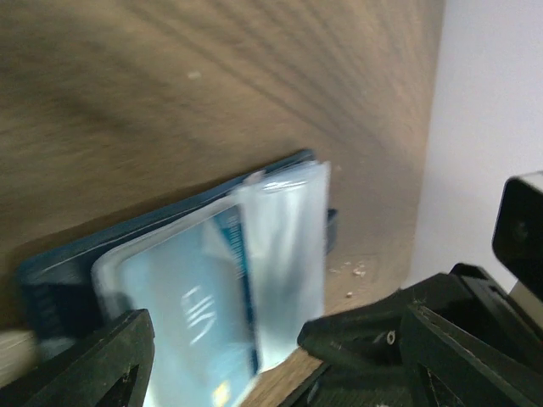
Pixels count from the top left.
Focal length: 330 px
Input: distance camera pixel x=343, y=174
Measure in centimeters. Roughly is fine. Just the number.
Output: 26
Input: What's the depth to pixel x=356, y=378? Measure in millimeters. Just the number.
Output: 118
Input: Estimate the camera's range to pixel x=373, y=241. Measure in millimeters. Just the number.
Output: 371
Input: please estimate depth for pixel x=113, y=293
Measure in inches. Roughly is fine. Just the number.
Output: 4
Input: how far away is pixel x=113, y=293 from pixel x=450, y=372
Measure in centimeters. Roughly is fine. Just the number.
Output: 9
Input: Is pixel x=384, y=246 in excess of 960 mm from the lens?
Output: Nope
